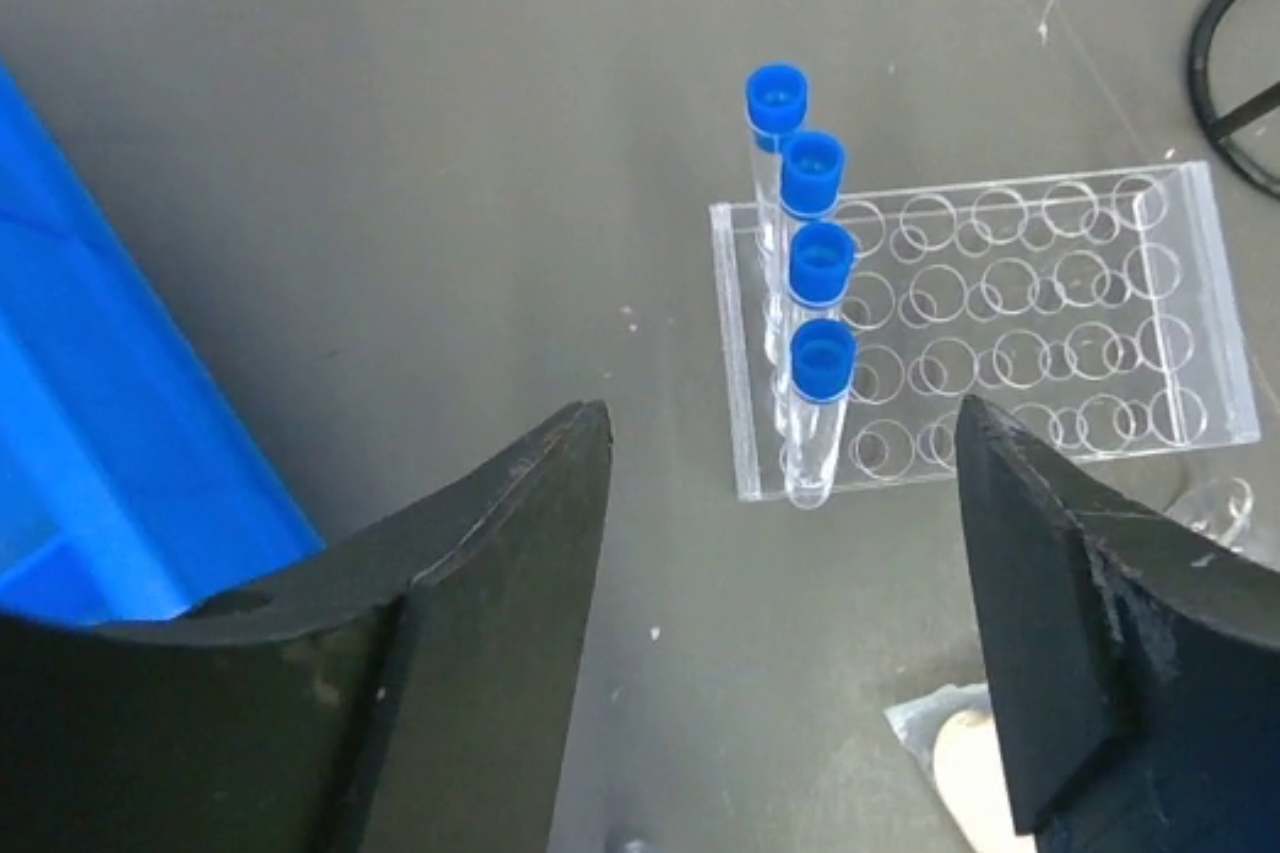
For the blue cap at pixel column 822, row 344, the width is 1.2 centimeters.
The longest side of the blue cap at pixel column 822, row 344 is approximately 1.8 centimeters.
